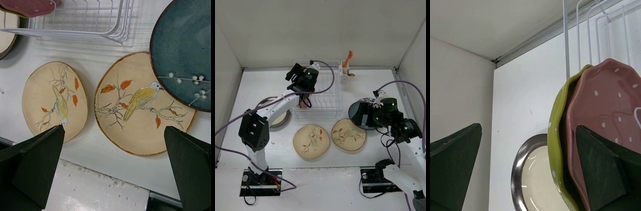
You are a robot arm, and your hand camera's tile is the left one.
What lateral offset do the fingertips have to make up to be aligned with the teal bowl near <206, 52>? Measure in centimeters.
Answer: Right: 15.6 cm
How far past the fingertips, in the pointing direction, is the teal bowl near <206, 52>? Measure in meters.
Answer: 0.174 m
